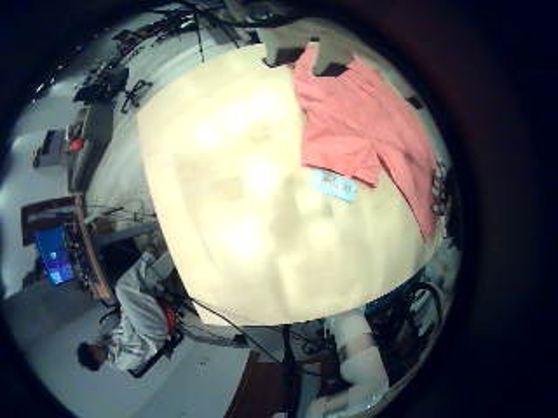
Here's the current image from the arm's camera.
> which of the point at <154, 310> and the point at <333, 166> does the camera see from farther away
The point at <154, 310>.
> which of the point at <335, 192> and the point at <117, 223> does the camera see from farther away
The point at <117, 223>.
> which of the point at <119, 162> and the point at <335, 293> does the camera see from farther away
The point at <119, 162>.
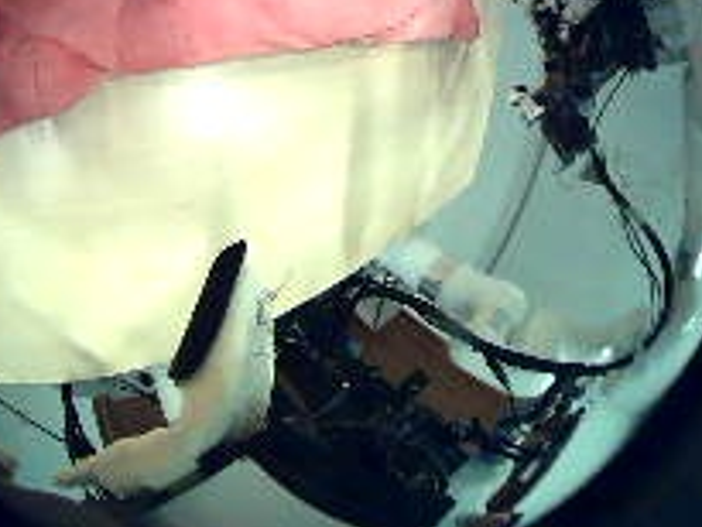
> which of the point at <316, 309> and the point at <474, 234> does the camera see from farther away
The point at <474, 234>.
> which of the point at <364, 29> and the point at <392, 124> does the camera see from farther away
The point at <392, 124>.
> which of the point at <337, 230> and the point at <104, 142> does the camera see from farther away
The point at <337, 230>.
